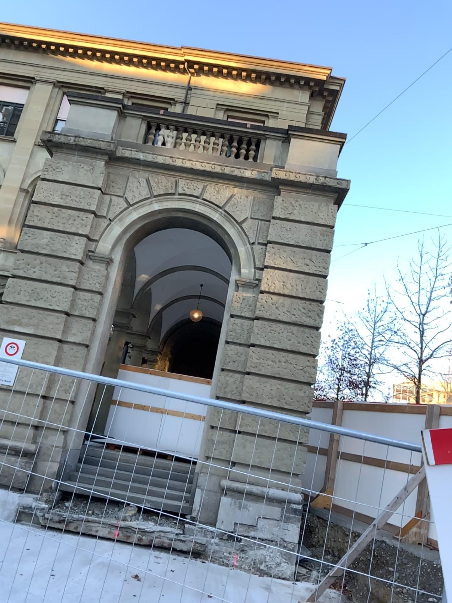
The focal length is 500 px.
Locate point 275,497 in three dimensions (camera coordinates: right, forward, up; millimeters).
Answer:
(248, 2480, -998)

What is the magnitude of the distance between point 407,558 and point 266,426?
0.86m

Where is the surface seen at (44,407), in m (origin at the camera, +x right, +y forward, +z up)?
(-1.09, 3.02, -0.68)

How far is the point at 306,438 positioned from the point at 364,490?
36 centimetres

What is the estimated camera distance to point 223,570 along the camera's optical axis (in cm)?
241

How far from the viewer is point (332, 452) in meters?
2.47

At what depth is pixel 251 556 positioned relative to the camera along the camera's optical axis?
2.46 m

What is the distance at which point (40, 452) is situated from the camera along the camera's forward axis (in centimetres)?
295

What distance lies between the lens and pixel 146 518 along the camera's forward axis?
104 inches

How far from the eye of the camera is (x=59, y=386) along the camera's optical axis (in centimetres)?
304

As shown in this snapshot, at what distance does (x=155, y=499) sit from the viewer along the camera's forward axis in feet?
8.68

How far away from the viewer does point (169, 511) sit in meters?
2.62

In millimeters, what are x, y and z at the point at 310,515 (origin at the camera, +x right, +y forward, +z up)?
(414, 2428, -1068)

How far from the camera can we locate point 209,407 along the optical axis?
271 cm
